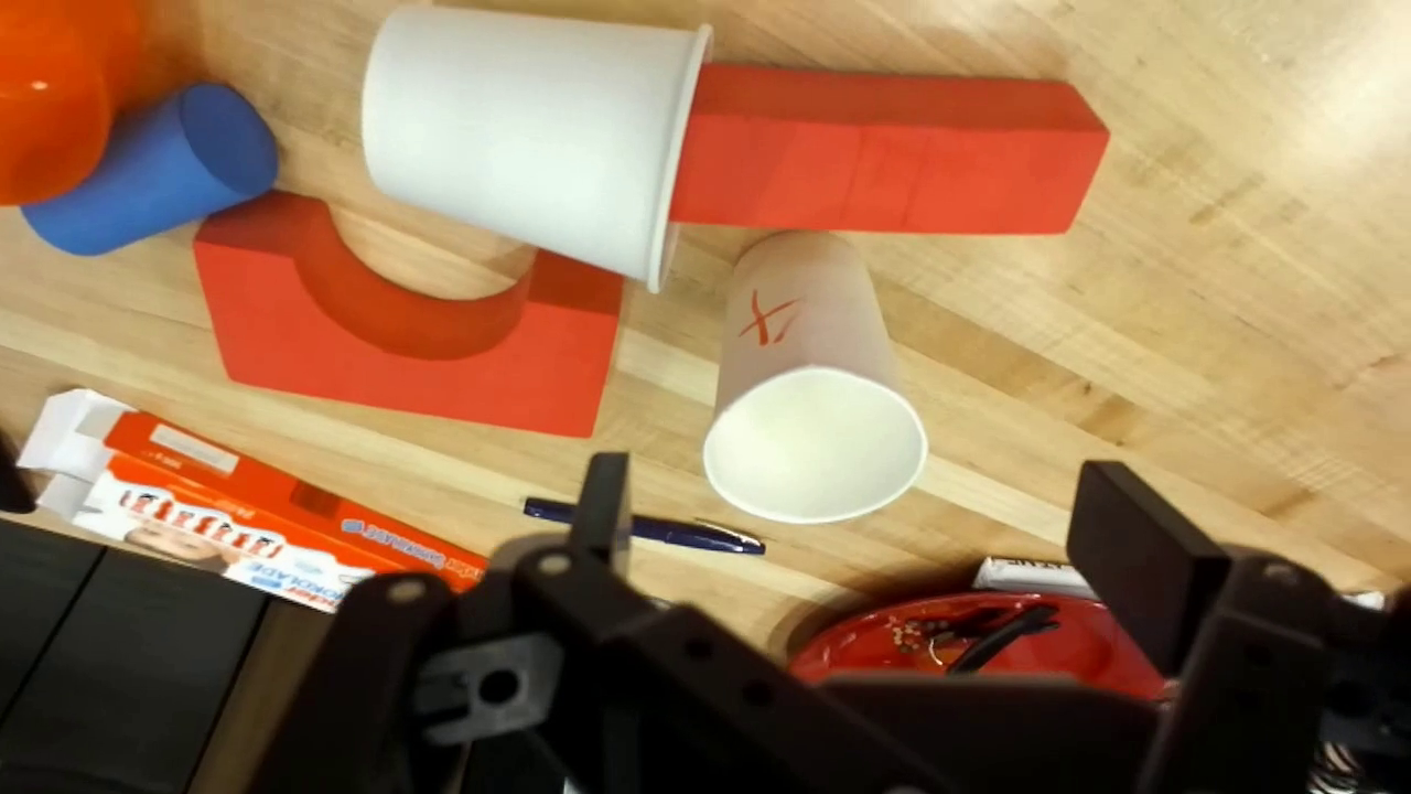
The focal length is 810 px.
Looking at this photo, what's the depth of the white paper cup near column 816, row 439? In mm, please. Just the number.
275
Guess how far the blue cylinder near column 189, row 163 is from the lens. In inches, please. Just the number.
10.0
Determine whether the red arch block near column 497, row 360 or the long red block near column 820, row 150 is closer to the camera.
long red block
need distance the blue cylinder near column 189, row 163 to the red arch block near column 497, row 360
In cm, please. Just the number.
11.8
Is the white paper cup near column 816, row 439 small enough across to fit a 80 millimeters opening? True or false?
true
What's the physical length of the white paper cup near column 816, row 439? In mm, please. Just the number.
105
